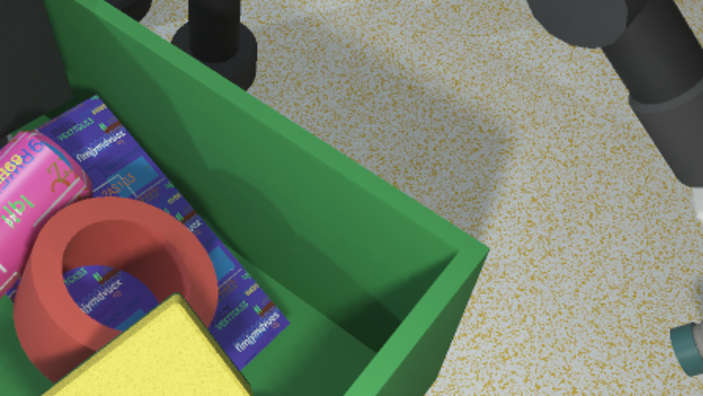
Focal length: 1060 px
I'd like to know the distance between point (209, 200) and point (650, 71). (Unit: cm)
32.2 centimeters
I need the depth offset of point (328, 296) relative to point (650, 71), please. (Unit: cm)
18.4 centimeters
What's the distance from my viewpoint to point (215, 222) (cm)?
75.7 centimeters
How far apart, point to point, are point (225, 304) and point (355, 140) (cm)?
20.3 centimeters
